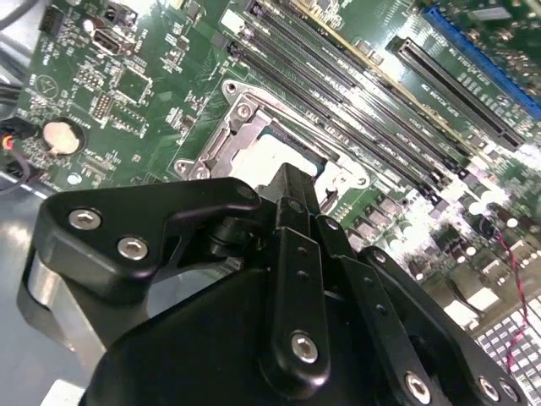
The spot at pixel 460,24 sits 15 centimeters from the camera.
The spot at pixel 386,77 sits 18 centimeters from the camera.
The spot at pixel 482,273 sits 22 centimeters from the camera.
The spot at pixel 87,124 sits 19 centimeters from the camera.
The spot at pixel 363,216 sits 21 centimeters from the camera.
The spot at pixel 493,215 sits 21 centimeters from the camera.
